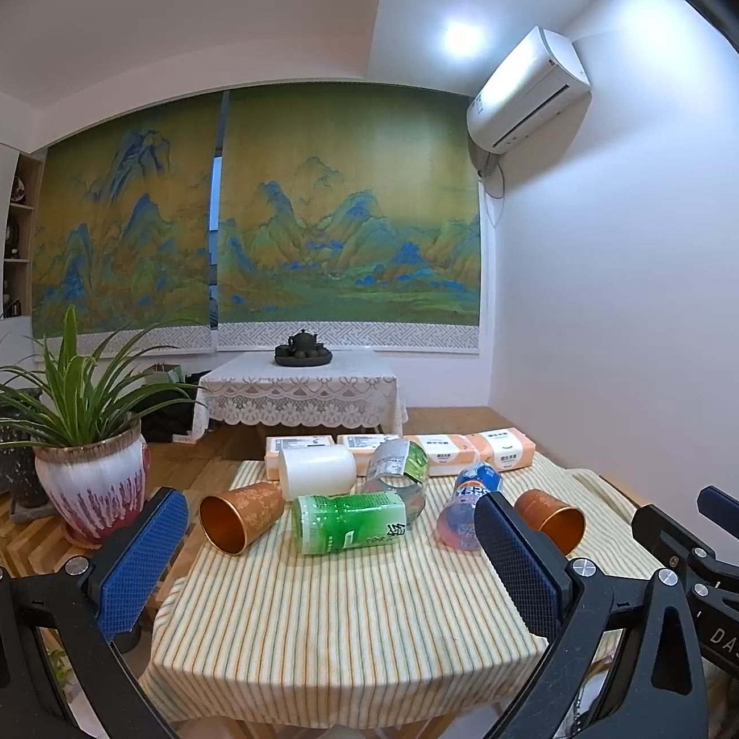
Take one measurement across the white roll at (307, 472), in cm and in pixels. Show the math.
Actual span: about 10.4 cm
Endpoints: (280, 475), (356, 469)
Apparent span = sqrt((356 - 280)^2 + (475 - 469)^2) = 76 px
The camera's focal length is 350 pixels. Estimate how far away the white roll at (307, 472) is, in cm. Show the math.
Depth = focal length * actual span / apparent span = 350 * 10.4 / 76 = 47.9 cm
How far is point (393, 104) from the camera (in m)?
1.566
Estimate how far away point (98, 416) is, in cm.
36.3
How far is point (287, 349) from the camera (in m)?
1.493
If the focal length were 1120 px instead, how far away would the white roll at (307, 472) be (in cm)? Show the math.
Depth = focal length * actual span / apparent span = 1120 * 10.4 / 76 = 153.3 cm
